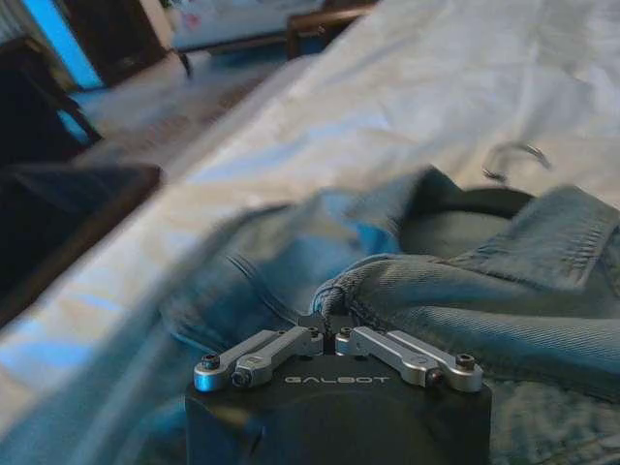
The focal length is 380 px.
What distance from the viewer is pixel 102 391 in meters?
0.28

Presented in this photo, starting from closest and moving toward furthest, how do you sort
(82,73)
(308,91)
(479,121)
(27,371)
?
(27,371)
(479,121)
(308,91)
(82,73)

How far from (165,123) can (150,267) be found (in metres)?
2.76

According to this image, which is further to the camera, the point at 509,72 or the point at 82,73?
the point at 82,73

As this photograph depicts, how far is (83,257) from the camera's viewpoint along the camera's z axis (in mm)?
470

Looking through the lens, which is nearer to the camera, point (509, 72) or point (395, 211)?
point (395, 211)

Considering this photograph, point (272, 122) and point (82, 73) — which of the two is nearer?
point (272, 122)

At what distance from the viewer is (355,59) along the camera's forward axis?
837 mm

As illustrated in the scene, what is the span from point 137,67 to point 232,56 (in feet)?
4.56

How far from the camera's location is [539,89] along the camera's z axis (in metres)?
0.51

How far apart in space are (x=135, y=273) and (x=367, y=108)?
1.401 feet

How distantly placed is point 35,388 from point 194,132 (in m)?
2.46

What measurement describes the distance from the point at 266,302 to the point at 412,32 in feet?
2.69

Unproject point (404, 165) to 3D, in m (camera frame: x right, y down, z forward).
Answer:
(0.134, -0.093, 0.507)

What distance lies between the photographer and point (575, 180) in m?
0.41

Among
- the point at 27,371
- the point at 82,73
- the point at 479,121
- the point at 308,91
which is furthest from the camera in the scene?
the point at 82,73

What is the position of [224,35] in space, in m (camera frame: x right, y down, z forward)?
(-0.676, -1.673, 3.157)

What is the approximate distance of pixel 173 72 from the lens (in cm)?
403.2

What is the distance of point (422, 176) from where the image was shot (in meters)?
0.39

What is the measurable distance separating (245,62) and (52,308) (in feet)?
11.67

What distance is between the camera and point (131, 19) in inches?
168.61

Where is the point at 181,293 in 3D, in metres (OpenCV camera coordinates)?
(-0.105, 0.050, 0.322)

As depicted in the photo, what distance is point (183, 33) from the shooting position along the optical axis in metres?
3.39
